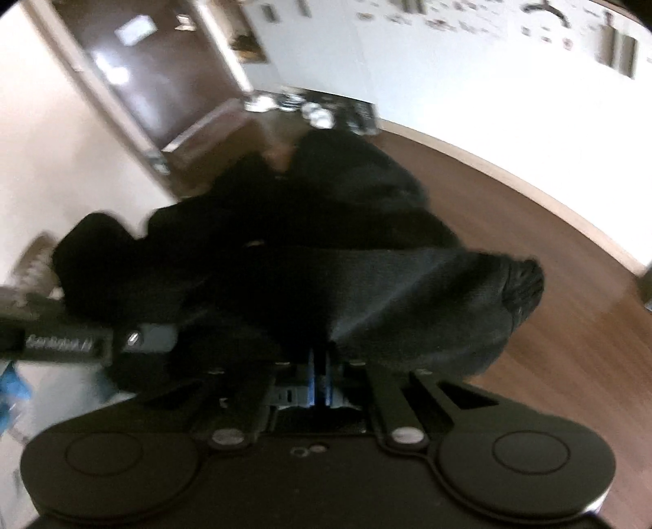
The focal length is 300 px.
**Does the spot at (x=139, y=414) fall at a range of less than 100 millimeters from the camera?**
Yep.

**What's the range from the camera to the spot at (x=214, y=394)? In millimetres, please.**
80

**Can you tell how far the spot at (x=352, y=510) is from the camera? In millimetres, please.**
39

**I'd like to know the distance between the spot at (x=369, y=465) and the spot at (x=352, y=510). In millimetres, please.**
12

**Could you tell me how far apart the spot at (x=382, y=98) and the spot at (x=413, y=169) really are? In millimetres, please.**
458

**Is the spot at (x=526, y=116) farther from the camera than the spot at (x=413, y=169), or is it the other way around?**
spot at (x=413, y=169)

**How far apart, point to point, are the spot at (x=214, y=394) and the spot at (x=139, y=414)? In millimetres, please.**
23

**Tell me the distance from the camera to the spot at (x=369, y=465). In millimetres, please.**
50

